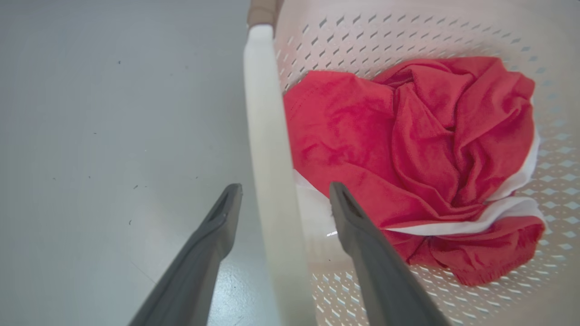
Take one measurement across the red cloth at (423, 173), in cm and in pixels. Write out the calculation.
Real size ≈ 15.5 cm
Endpoints: (310, 181), (520, 167)
Size in the image = √((520 − 310)² + (181 − 167)²) = 210 px
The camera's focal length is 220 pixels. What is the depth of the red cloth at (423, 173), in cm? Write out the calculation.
Depth = focal length × real size ÷ size in the image = 220 × 15.5 ÷ 210 = 16.2 cm
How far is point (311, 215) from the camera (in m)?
0.21
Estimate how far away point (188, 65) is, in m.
0.24
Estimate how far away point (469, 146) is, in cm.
17.0
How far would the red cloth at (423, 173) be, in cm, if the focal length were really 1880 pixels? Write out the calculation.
Depth = focal length × real size ÷ size in the image = 1880 × 15.5 ÷ 210 = 138.8 cm
